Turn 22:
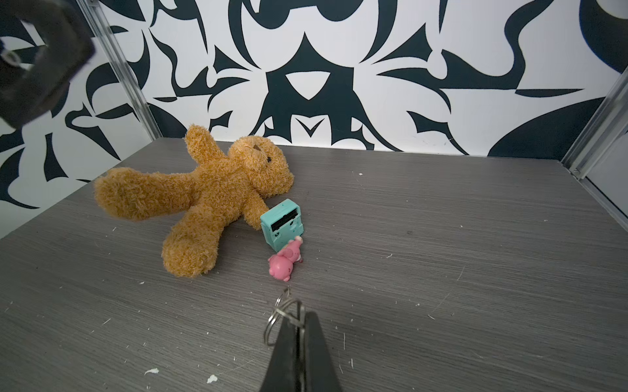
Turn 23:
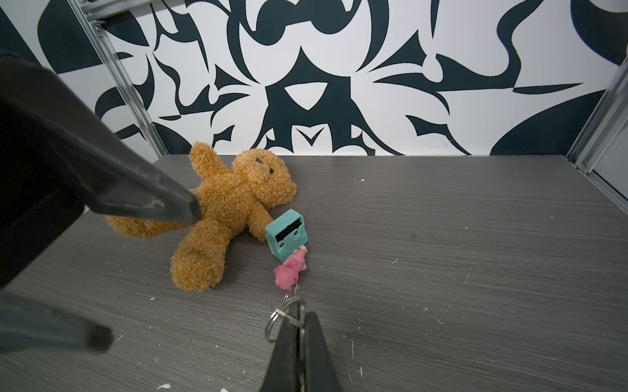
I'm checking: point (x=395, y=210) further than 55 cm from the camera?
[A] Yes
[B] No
B
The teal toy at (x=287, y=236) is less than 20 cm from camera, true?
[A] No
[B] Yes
A
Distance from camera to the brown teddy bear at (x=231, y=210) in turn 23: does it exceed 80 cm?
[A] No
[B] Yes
A
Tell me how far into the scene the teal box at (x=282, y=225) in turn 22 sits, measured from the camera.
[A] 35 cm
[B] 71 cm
A
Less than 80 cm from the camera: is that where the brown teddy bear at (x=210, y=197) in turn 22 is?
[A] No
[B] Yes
B
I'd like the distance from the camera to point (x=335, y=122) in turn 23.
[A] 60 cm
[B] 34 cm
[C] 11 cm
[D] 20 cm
A
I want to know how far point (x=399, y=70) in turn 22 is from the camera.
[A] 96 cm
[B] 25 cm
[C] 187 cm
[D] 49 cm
D
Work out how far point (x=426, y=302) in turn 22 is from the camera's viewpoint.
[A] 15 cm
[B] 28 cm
B
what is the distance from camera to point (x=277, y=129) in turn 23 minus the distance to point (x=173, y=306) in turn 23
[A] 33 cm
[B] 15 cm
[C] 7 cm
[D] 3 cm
A
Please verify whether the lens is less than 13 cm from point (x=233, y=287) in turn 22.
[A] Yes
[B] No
B
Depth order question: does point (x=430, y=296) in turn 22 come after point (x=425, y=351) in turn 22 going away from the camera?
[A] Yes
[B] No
A
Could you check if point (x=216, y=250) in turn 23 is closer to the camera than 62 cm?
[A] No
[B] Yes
B
